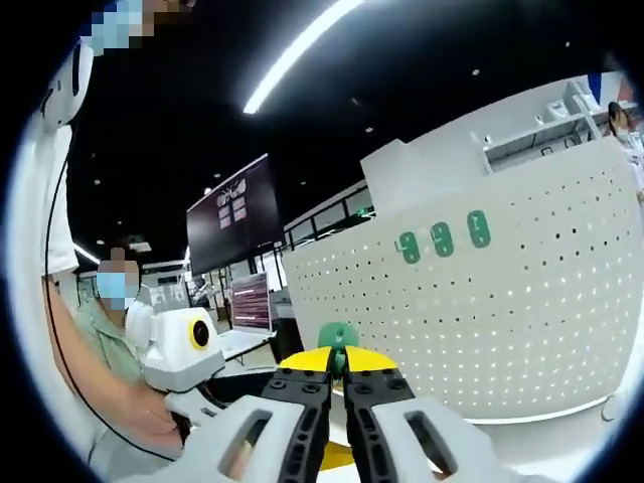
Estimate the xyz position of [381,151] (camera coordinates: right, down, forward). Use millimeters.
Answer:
(693, -1415, 2845)

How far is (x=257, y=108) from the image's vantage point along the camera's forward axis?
149.2 centimetres

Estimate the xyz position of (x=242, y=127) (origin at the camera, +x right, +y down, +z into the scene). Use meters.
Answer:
(-1.044, -1.362, 1.960)

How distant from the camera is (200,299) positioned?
12.504 feet

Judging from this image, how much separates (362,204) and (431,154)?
173.6 centimetres

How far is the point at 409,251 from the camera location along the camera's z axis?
11.34 inches

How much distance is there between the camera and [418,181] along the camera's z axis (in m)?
2.568

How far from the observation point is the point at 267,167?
27.28 inches

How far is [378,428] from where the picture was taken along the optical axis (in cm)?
4.5

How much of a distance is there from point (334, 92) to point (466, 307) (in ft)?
7.626

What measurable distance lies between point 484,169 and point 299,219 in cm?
406.8

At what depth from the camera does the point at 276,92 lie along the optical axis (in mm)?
1650

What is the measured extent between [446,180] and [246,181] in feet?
8.096

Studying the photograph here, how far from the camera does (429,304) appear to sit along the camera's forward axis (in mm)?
271

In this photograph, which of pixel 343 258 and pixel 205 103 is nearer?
pixel 343 258

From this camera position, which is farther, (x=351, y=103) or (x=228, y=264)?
(x=351, y=103)

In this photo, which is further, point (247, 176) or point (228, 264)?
point (228, 264)

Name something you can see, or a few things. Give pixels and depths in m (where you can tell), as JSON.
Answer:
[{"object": "dark wall screen", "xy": [228, 226], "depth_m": 0.761}, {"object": "mounting plate", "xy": [493, 322], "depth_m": 0.203}, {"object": "masked person", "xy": [101, 332]}]
